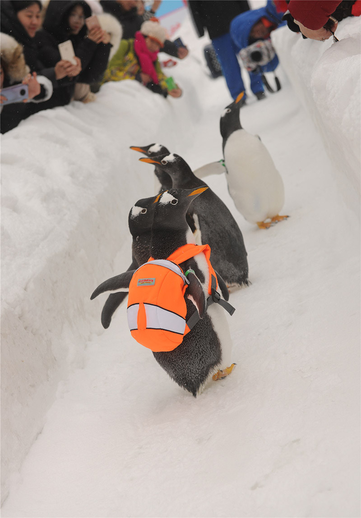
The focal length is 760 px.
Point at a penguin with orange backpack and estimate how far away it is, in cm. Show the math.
Position in the image: (173, 313)
Edge pixels: (160, 194), (195, 396)
Span in the image = sqrt((195 - 160)**2 + (396 - 194)**2) = 205 px
True span ~ 62.4 cm
Distance from the camera = focal length * true span / span in the image = 760 * 62.4 / 205 = 231.3 cm
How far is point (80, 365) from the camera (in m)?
2.69
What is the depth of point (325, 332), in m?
2.33
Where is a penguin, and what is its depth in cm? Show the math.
Position in the image: (212, 324)
Edge pixels: (164, 192), (204, 386)
Span in the image = sqrt((204 - 164)**2 + (386 - 192)**2) = 198 px
True span ~ 61.1 cm
Distance from the camera = focal length * true span / span in the image = 760 * 61.1 / 198 = 234.5 cm
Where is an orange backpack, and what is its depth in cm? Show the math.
Position in the image: (166, 300)
Edge pixels: (142, 344), (194, 245)
Span in the image = sqrt((194 - 142)**2 + (344 - 245)**2) = 112 px
True span ~ 32.9 cm
Distance from the camera = focal length * true span / span in the image = 760 * 32.9 / 112 = 223.2 cm
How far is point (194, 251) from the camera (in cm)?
234.1
